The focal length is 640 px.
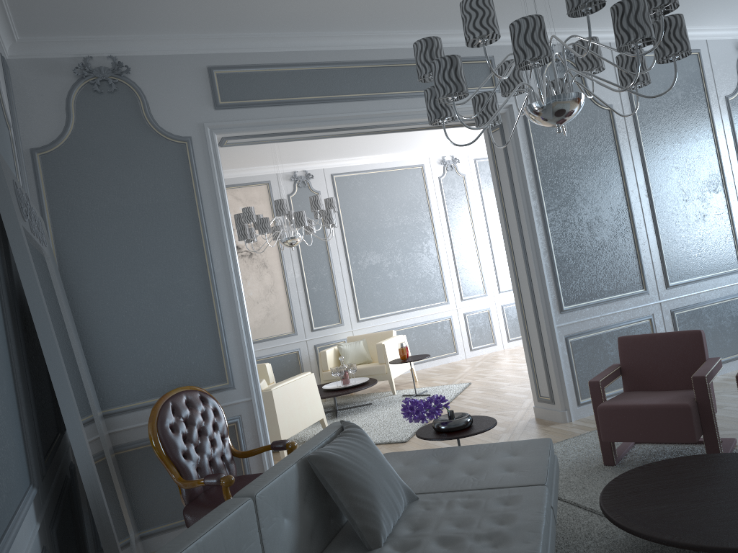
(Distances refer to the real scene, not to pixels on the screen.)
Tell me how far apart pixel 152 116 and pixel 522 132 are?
8.08ft

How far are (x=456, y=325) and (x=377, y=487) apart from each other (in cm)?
627

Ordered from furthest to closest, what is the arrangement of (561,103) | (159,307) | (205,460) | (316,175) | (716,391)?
1. (316,175)
2. (716,391)
3. (159,307)
4. (205,460)
5. (561,103)

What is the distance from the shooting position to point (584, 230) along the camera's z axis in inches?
181

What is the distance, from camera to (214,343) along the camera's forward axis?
3.56m

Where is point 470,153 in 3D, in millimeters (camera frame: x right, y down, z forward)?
(1369, -1510, 8581)

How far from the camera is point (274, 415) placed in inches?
183

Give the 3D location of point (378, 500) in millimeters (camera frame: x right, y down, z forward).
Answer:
(29, 756, 2056)

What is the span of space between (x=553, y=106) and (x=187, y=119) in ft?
7.00

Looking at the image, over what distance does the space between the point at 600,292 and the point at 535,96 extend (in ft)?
8.33

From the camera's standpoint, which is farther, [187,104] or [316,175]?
[316,175]

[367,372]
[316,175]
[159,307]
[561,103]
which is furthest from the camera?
[316,175]

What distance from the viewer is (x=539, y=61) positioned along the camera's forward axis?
6.94 ft

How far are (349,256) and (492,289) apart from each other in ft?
6.76

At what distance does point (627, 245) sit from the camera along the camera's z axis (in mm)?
4728

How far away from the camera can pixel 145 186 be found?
11.5 ft

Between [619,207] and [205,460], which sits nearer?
[205,460]

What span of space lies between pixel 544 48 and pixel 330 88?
2143 mm

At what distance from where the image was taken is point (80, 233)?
3.36 m

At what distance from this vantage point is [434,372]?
299 inches

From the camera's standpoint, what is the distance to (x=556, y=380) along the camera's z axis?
14.5ft

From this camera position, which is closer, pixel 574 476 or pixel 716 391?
pixel 574 476

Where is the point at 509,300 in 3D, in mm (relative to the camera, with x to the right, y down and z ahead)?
(1885, 475, 8595)
